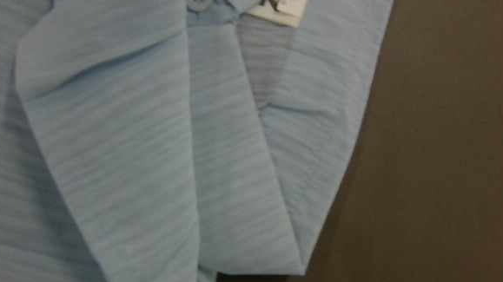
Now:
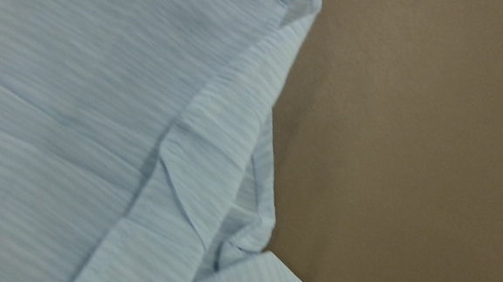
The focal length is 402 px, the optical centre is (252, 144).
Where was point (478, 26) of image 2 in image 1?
out of view
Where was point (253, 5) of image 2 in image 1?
out of view
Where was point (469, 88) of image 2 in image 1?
out of view
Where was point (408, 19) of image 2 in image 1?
out of view
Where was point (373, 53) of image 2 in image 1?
out of view
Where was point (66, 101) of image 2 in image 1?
out of view
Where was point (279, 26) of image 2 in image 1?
out of view
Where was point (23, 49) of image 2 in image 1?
out of view
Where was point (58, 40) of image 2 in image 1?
out of view
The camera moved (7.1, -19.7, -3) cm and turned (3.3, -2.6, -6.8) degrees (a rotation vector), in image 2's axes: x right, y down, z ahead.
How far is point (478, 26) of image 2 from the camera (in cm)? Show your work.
Match in image 1: out of view, so can't triangulate
Estimated depth ≈ 28.6 cm
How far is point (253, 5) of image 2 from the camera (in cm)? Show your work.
Match in image 1: out of view, so can't triangulate
Estimated depth ≈ 25.5 cm
